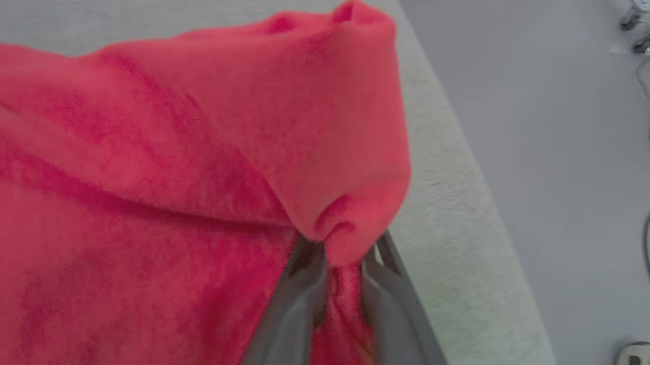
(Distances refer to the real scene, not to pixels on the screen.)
Query: Now find how far point (x=520, y=304) is from point (x=418, y=149). A rough figure will do.
Result: The distance is about 9 cm.
Query: How far does point (x=485, y=307) lie from the point of view of this shot? A rough figure will do.
Result: Its depth is about 17 cm.
Query: please estimate depth for point (x=435, y=109)
A rough figure will do.
Result: 20 cm or so.
Query: How far back from the lens is point (x=233, y=5)? A rough figure will do.
Result: Roughly 19 cm from the viewpoint.
Query: How far does point (x=3, y=37) lie from the point of view of this shot? A rough figure will do.
Result: 16 cm or so.
Query: Judging from the image, how far is point (x=3, y=37) from point (x=485, y=307)? A rough figure will do.
Result: Best guess: 26 cm.
